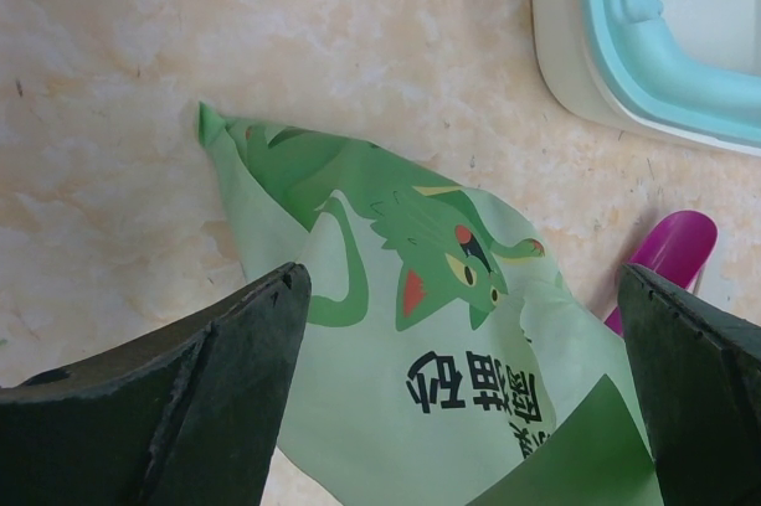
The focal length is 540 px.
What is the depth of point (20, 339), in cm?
27.8
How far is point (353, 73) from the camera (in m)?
0.382
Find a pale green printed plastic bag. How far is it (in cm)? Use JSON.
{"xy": [458, 354], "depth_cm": 24.5}
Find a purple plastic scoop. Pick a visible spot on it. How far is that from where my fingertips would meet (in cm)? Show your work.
Where the fingertips would meet: pixel (461, 278), depth: about 14.9 cm
Purple plastic scoop: pixel (674, 251), depth: about 51.8 cm
Ahead = object depth - fingertip depth = 51.8 - 14.9 = 36.9 cm
Right of the fingertips: about 20.6 cm
Down from the fingertips: about 2.2 cm
Straight-line distance = sqrt(ahead^2 + right^2 + down^2) = sqrt(36.9^2 + 20.6^2 + 2.2^2) = 42.3 cm
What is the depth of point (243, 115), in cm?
34.1
